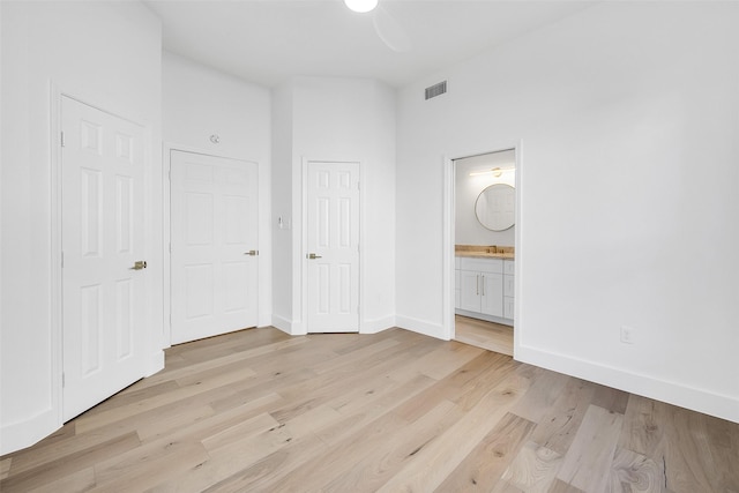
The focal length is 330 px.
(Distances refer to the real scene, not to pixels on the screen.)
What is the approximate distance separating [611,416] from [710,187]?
1.68 m

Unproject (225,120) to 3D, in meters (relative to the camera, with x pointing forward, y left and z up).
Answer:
(3.87, 1.69, 1.48)

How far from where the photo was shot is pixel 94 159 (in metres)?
2.32

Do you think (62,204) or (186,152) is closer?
(62,204)

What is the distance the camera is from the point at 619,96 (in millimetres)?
2582

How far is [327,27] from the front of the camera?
297 cm

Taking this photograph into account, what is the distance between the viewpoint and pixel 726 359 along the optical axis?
2.20m

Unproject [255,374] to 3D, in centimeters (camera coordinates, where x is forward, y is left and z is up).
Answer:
(285, 98, -111)

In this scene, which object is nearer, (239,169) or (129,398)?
(129,398)

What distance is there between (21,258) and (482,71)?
3948 millimetres

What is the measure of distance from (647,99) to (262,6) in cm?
309

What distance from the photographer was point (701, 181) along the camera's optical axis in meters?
2.27

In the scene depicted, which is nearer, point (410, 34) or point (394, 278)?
point (410, 34)

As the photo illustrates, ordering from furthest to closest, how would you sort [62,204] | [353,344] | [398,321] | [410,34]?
[398,321]
[353,344]
[410,34]
[62,204]

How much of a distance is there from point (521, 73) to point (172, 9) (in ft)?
10.2

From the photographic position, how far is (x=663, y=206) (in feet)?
7.89

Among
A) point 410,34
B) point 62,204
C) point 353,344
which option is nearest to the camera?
point 62,204

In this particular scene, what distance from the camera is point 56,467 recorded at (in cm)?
172

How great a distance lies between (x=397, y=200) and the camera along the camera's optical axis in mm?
4285

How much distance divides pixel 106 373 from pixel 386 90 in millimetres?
3987

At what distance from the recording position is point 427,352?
3.38 meters

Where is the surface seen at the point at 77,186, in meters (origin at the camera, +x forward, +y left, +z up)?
(2.21, 1.95, 0.40)

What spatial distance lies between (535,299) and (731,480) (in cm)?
159
